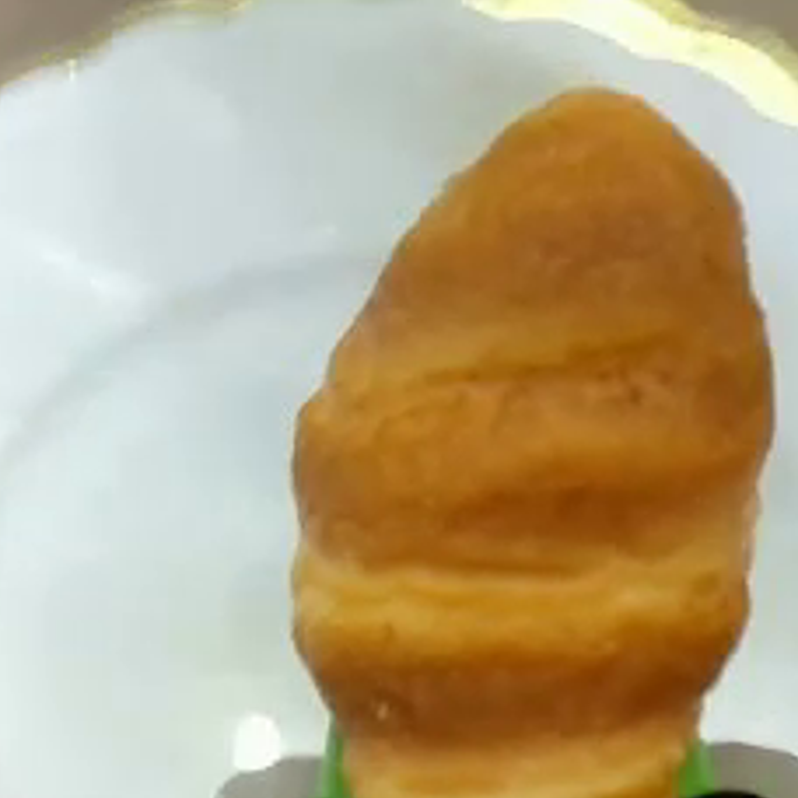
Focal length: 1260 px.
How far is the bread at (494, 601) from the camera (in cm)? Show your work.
True size ~ 3.9 cm
Endpoints: (294, 574), (738, 636)
Apparent size = sqrt((738 - 294)**2 + (636 - 574)**2) = 448 px
Depth = focal length * true size / apparent size = 1260 * 3.9 / 448 = 11.0 cm
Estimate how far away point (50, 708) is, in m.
0.194
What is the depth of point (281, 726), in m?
0.196
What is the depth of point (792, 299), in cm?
17.4
